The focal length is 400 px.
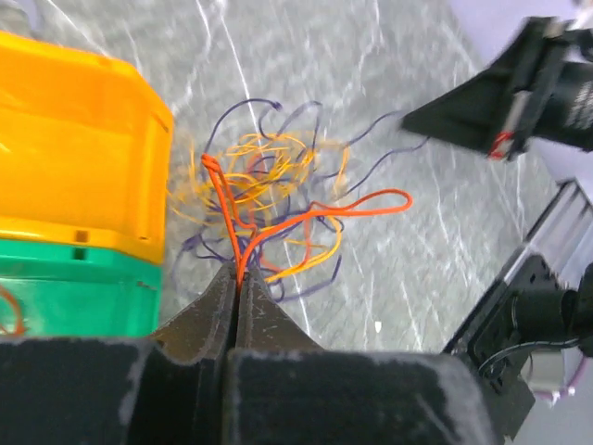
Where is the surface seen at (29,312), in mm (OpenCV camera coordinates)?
(-178, 60, 249)

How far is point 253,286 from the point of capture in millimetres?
114

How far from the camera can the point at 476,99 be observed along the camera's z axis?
0.332m

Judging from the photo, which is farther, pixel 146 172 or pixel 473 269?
pixel 473 269

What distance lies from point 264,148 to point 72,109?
17.0 centimetres

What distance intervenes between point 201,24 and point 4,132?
0.206m

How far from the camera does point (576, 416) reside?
527 mm

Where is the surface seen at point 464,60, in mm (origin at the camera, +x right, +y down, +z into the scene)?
(242, -234, 600)

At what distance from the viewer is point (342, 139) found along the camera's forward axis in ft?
1.434

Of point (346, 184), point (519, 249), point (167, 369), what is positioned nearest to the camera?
point (167, 369)

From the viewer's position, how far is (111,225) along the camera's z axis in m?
0.290

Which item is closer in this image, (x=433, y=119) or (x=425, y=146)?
(x=433, y=119)

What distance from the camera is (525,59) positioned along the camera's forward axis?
30.0 centimetres

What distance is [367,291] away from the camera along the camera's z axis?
406 millimetres

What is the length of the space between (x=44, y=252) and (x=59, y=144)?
0.121 meters

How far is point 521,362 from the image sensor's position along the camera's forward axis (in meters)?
0.486

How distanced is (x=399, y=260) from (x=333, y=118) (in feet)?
0.552

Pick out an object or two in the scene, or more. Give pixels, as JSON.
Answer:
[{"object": "cables", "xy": [267, 181]}, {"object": "orange wire", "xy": [304, 216]}]
